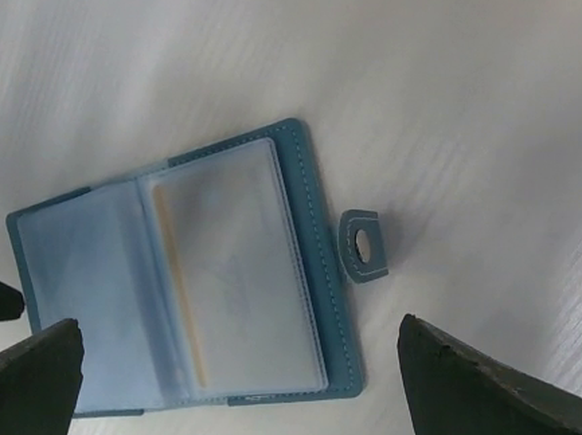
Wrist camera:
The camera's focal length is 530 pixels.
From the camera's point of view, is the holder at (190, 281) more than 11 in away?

Nope

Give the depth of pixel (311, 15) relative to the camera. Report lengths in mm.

189 mm

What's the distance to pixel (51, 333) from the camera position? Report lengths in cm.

12.2 cm

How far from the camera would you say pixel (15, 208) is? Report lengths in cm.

24.9 cm

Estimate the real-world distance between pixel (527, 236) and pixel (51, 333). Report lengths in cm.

14.2 cm

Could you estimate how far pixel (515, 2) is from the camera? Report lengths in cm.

16.7 cm

